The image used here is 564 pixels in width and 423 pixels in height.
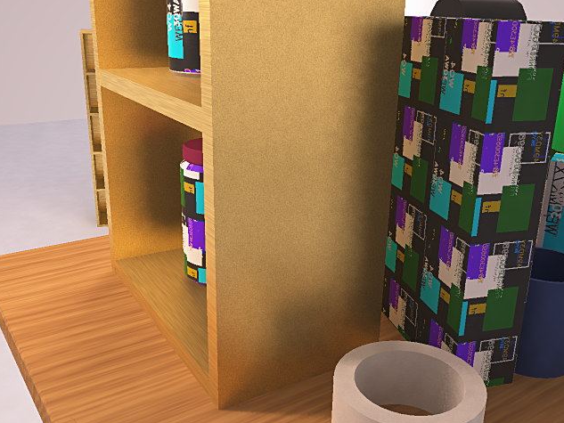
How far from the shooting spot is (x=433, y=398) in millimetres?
446

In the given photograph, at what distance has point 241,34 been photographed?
375 mm

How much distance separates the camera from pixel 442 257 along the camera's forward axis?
0.474 m

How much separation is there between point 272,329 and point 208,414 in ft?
0.258

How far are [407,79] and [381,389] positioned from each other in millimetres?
259

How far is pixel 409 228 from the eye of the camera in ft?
1.731

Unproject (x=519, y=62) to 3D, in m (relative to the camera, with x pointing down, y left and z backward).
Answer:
(-0.100, -0.159, -0.395)

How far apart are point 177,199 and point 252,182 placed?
0.978ft

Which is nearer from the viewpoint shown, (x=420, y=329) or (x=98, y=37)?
(x=420, y=329)

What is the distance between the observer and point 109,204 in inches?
25.82

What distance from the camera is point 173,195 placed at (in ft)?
2.252

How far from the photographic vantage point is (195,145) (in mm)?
590

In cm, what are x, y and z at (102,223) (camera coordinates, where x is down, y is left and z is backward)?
(5.0, 76.3, -257.0)

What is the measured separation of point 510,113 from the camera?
1.330ft

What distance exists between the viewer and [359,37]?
1.378 ft

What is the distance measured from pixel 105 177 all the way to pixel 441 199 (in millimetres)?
367

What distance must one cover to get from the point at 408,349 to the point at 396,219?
0.143m

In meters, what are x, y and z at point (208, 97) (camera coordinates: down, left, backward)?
(-0.072, 0.046, -0.381)

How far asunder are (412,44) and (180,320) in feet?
1.045
